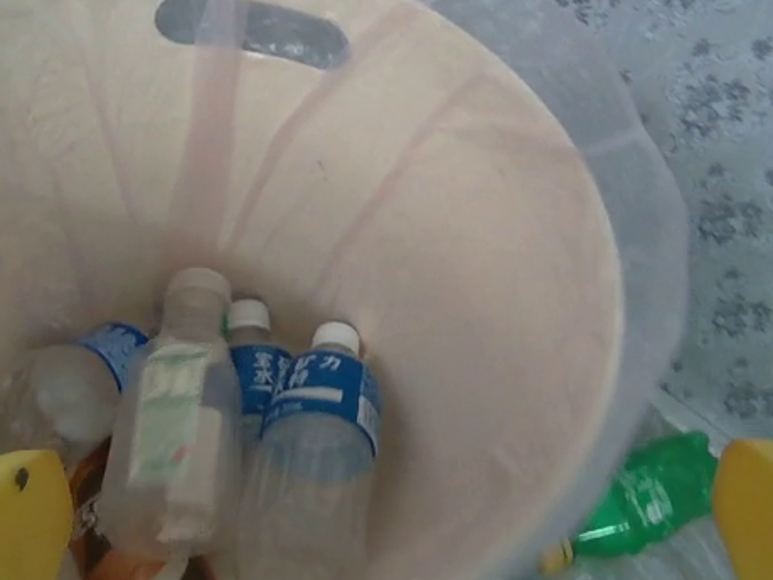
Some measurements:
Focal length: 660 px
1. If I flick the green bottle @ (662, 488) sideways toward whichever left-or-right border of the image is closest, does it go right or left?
Right.
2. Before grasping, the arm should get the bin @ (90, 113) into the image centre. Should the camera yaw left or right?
Left.
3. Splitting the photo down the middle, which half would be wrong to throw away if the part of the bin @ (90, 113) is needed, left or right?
Left.
